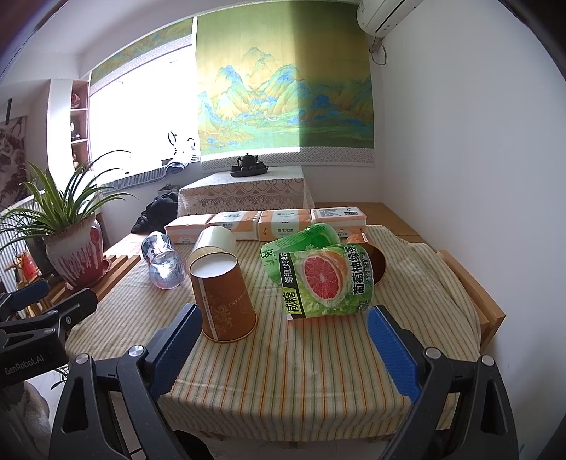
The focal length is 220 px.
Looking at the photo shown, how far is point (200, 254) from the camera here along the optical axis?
0.28 meters

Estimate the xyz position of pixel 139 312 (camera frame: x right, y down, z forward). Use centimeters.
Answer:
(-21.7, 10.0, 26.1)

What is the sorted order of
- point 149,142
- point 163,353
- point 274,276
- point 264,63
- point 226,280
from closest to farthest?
point 163,353 < point 226,280 < point 274,276 < point 264,63 < point 149,142

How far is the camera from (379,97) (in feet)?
4.51

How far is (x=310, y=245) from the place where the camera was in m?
0.32

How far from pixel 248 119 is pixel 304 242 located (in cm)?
162.2

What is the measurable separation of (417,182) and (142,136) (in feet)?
9.23

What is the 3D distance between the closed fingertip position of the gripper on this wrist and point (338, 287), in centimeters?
9.9

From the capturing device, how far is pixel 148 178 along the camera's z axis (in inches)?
69.00

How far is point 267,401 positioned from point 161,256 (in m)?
0.25

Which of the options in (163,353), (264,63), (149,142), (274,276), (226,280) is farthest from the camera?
(149,142)

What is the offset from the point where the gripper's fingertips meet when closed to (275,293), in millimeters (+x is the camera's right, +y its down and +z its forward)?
(-14, 33, 175)

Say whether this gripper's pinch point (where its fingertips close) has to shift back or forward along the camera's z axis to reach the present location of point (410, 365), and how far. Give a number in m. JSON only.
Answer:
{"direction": "back", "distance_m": 0.070}

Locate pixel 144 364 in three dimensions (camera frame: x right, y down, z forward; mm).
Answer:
(-51, 43, 57)

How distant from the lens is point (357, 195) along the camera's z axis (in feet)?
5.87

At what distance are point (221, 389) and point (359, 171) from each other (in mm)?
1844

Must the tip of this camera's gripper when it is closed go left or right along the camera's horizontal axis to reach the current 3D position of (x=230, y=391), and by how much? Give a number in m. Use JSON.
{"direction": "left", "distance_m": 0.052}

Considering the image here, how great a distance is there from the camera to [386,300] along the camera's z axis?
0.27 m

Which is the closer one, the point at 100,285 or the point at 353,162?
the point at 100,285

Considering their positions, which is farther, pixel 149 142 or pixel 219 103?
pixel 149 142

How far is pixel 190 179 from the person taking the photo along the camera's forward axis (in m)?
1.76

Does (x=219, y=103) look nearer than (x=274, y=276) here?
No

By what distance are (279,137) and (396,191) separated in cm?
101.3

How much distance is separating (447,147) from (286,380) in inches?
46.12

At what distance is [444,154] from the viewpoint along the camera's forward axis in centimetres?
81.2

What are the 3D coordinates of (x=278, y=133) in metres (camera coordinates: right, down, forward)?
(-0.046, -0.902, 1.591)

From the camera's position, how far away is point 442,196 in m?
0.90
